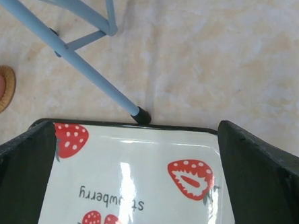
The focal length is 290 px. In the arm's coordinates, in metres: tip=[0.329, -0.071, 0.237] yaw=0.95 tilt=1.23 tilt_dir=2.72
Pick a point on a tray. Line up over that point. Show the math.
Tray: at (155, 156)
Where the gripper would land: (230, 157)
Error right in the picture ≈ -0.097 m
Error up in the picture ≈ 0.005 m
Picture right, in the arm's axes = (cos(yaw), sin(yaw)) = (cos(0.95), sin(0.95)) = (0.582, 0.813)
Picture up, in the arm's axes = (-sin(yaw), cos(yaw)) = (-0.813, 0.582)
Move = error right × picture right + error up × picture up = -0.097 × (0.582, 0.813) + 0.005 × (-0.813, 0.582) = (-0.061, -0.076) m
Goal = tip + move = (0.329, -0.071) + (-0.061, -0.076) = (0.268, -0.147) m
Distance to move = √((-0.061)² + (-0.076)²) = 0.097 m
Lined up to begin with (within 0.02 m)? 0.097 ≥ 0.02, so no
